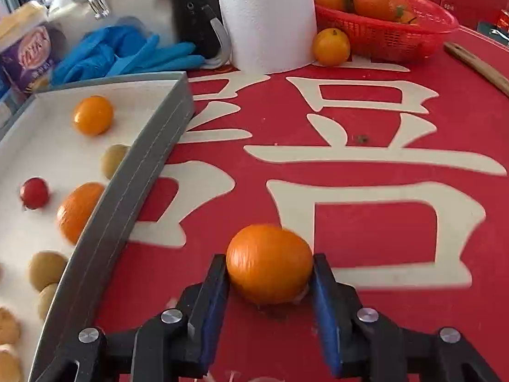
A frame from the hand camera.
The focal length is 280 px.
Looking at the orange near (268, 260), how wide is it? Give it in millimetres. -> Approx. 33 mm.
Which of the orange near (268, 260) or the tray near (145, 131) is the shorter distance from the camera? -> The orange.
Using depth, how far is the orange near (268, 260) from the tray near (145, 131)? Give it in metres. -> Approx. 0.104 m.
